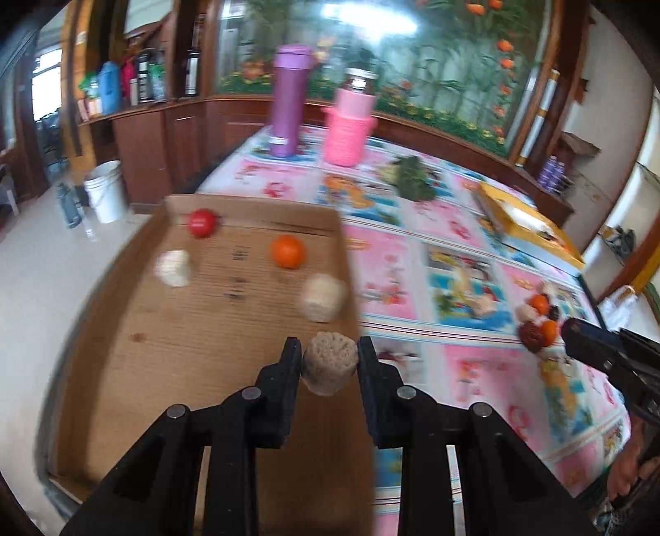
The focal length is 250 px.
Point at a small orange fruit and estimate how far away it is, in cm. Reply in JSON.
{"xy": [287, 250], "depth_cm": 22.8}
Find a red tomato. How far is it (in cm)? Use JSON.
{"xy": [202, 222], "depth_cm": 23.8}
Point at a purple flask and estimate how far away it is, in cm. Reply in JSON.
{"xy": [287, 132], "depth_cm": 40.1}
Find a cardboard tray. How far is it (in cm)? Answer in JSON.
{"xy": [149, 346], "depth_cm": 16.0}
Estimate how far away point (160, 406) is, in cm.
13.3
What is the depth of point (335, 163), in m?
0.436
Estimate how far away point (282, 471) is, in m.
0.126
